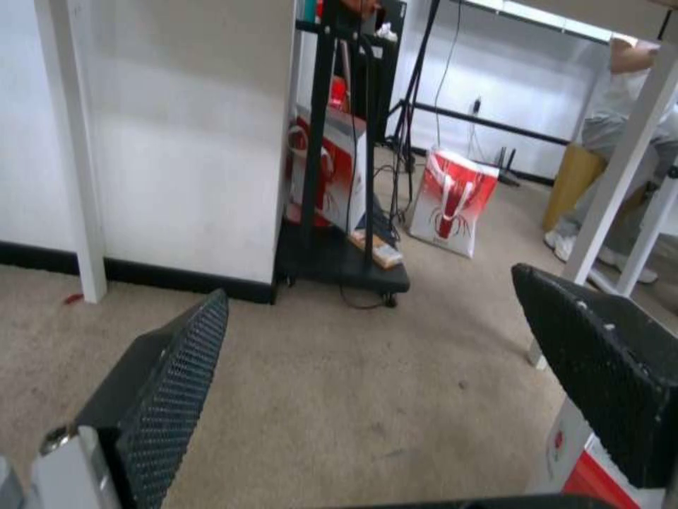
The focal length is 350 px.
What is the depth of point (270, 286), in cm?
94.6
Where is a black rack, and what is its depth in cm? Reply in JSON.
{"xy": [321, 255], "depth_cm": 106.7}
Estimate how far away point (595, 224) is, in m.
0.84
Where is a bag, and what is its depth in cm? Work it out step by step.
Position in the image: (458, 186)
Edge pixels: (418, 191), (481, 211)
Size in the image = sqrt((481 - 418)^2 + (211 - 191)^2) = 66 px
Physical size: about 26.0 cm
Distance from the camera = focal length * physical size / size in the image = 350 * 26.0 / 66 = 137.9 cm
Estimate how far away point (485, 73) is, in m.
2.77
